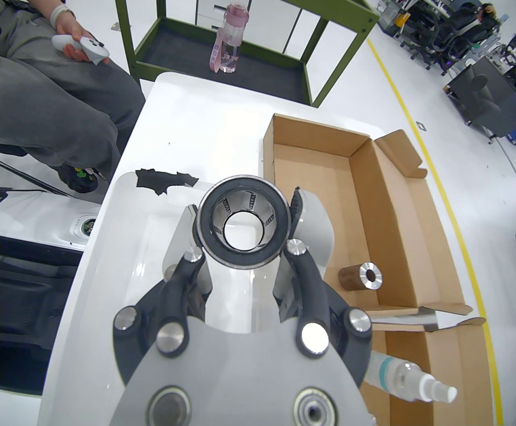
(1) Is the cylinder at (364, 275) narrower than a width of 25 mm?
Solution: nope
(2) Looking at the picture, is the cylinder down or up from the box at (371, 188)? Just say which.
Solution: down
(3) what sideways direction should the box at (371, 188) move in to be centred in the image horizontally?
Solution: left
